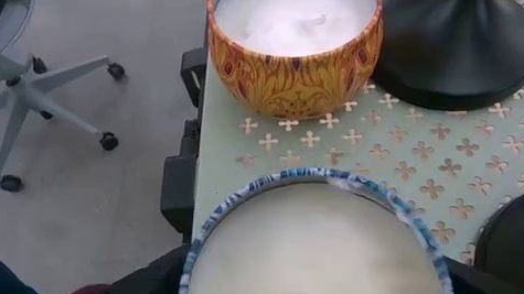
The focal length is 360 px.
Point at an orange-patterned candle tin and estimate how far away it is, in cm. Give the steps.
Location: (293, 50)
Edge pixels: (212, 59), (376, 59)
Size in the image = 376 - 212 = 164 px
Physical size ≈ 5.6 cm
Distance from the camera = focal length * physical size / size in the image = 360 * 5.6 / 164 = 12.3 cm
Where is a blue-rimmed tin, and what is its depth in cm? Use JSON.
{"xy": [317, 287], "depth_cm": 8.0}
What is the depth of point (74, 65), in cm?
144.2
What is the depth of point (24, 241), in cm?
123.6
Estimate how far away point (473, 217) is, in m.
0.115
